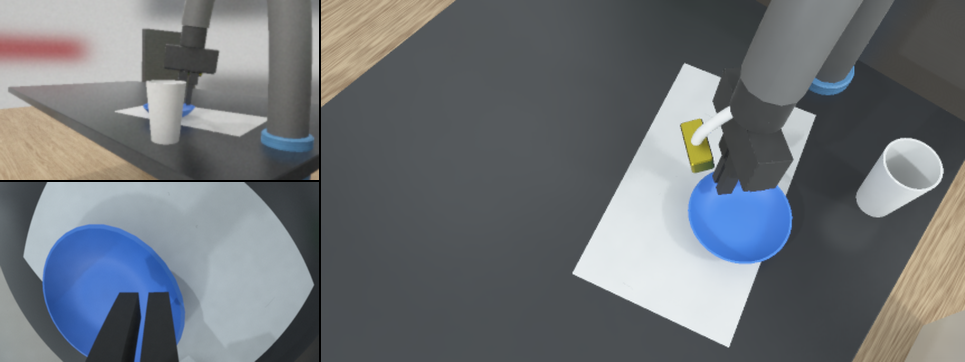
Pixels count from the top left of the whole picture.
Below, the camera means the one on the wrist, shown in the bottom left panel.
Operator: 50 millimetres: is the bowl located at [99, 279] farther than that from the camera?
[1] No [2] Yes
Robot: 2
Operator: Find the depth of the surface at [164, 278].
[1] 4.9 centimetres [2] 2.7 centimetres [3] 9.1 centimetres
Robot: 3
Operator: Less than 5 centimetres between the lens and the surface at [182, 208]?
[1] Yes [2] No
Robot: 2
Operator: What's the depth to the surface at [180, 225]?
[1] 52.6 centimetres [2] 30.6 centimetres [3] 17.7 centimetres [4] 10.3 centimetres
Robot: 4
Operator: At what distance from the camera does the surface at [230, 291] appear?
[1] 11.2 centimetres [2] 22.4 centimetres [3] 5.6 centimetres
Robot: 1
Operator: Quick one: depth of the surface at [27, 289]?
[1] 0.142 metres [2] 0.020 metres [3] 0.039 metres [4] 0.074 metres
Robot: 1
